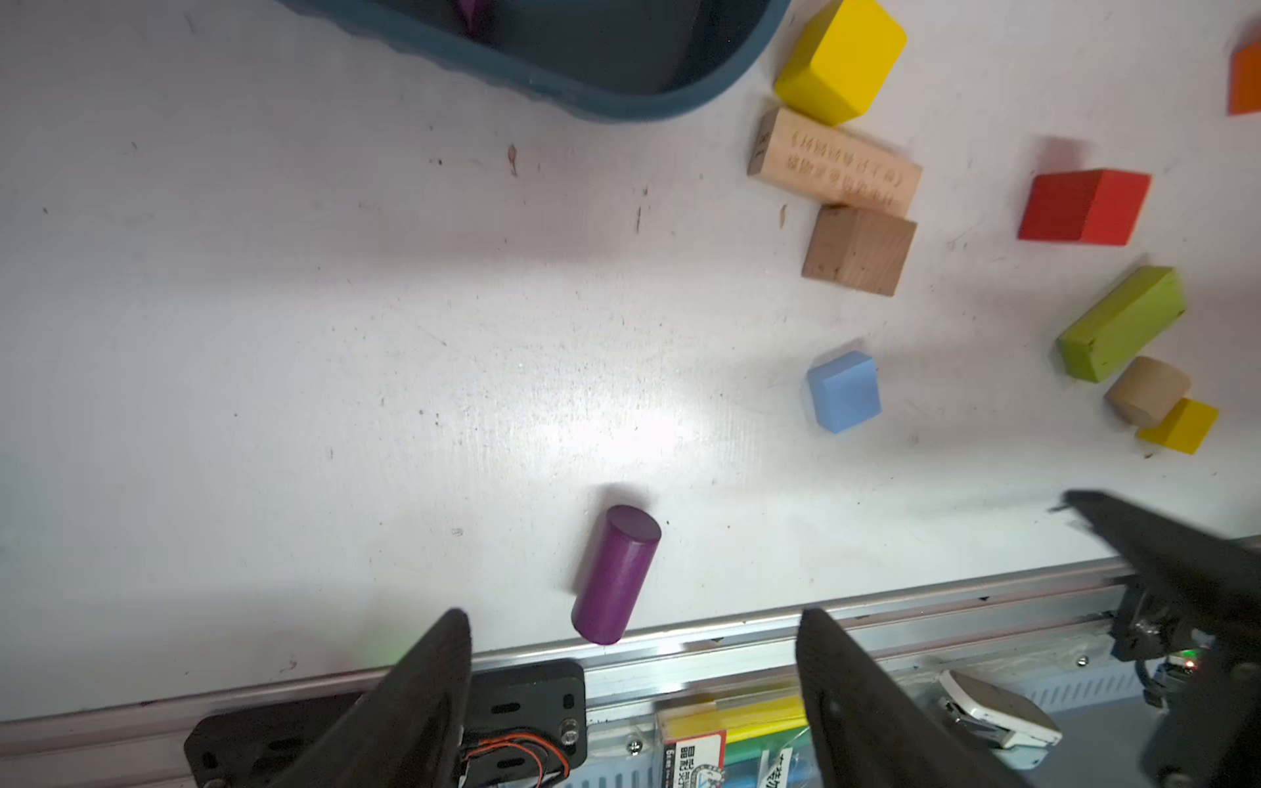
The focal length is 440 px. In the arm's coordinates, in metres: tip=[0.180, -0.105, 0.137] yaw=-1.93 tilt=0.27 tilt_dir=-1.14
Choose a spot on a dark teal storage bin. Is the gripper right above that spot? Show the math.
Dark teal storage bin: pixel (619, 58)
Where the gripper would land: (583, 421)
Offset right in the picture ≈ 0.020 m
Offset up in the picture ≈ 0.144 m
Picture right, in the arm's axes = (cos(yaw), sin(yaw)) = (cos(-1.93), sin(-1.93)) = (-0.352, -0.936)
Picture up, in the arm's axes = (-sin(yaw), cos(yaw)) = (0.936, -0.352)
Move = offset right × picture right + offset up × picture up = 0.020 × (-0.352, -0.936) + 0.144 × (0.936, -0.352) = (0.128, -0.069) m
Target = tip + move = (0.180, -0.105) + (0.128, -0.069) = (0.308, -0.174) m
Length of the move = √(0.128² + (-0.069)²) = 0.145 m
Lined up (within 0.02 m)? 0.145 ≥ 0.02, so no
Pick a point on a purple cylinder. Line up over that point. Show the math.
Purple cylinder: pixel (632, 532)
Where the gripper would land: (583, 421)
Offset right in the picture ≈ 0.022 m
Offset up in the picture ≈ -0.049 m
Picture right, in the arm's axes = (cos(yaw), sin(yaw)) = (cos(-1.93), sin(-1.93)) = (-0.352, -0.936)
Picture up, in the arm's axes = (-sin(yaw), cos(yaw)) = (0.936, -0.352)
Move = offset right × picture right + offset up × picture up = 0.022 × (-0.352, -0.936) + (-0.049) × (0.936, -0.352) = (-0.054, -0.003) m
Target = tip + move = (0.180, -0.105) + (-0.054, -0.003) = (0.126, -0.108) m
Length of the move = √((-0.054)² + (-0.003)²) = 0.054 m
Lined up before moving (within 0.02 m)? 0.054 ≥ 0.02, so no
